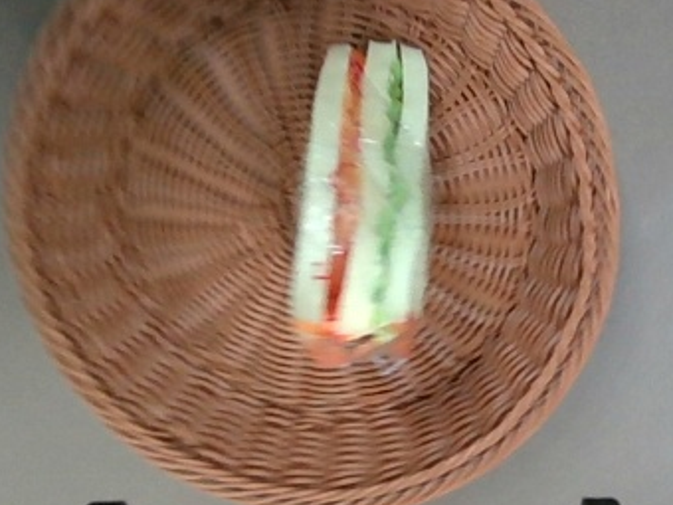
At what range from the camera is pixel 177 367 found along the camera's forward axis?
0.433m

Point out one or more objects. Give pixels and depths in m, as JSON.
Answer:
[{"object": "basket", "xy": [226, 208], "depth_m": 0.414}, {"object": "sandwich", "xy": [361, 204], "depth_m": 0.304}]

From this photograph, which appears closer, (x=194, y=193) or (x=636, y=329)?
(x=636, y=329)

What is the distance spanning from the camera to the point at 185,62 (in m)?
0.404

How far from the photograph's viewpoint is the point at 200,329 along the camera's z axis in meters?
0.433

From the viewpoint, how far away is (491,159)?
373mm

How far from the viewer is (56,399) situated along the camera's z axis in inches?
18.96

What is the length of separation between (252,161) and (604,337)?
0.205 meters

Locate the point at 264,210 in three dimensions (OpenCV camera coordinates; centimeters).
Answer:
(-3.6, -2.1, 40.6)

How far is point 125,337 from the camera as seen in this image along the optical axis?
1.399 ft

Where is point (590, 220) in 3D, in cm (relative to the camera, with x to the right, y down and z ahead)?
(11.1, -1.4, 32.4)

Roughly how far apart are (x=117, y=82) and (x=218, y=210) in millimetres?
79

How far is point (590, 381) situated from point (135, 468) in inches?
10.72

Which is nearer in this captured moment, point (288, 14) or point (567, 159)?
point (567, 159)

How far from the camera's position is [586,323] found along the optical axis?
337 mm

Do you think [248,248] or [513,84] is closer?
[513,84]

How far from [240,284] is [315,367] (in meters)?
0.060

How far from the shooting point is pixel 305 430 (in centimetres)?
42.1
